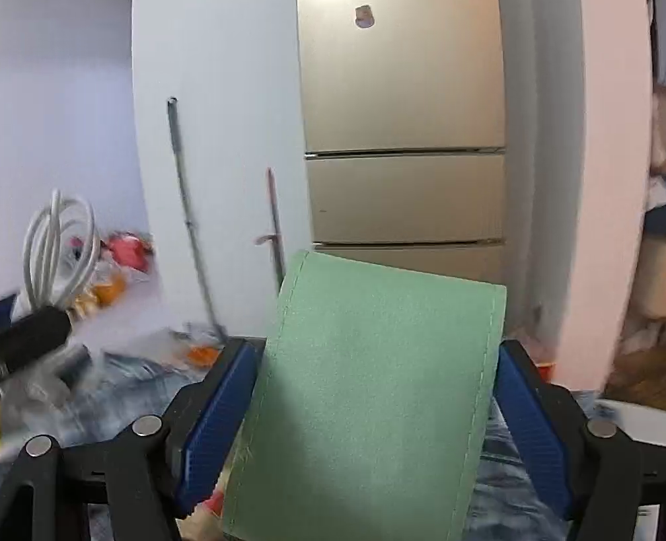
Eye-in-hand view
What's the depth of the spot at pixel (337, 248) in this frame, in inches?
43.5 in

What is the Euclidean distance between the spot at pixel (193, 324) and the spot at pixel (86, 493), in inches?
79.1 in

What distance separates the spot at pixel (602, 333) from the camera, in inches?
45.3 in

